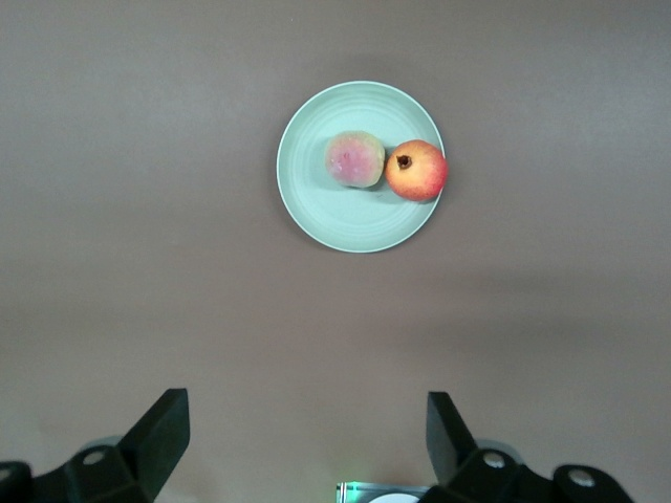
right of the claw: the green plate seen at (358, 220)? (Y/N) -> Y
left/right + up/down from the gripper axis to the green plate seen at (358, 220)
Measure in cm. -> You'd move 4.3 cm to the right and 5.8 cm up.
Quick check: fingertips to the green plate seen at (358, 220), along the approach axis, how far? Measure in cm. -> Looks like 41.6 cm.
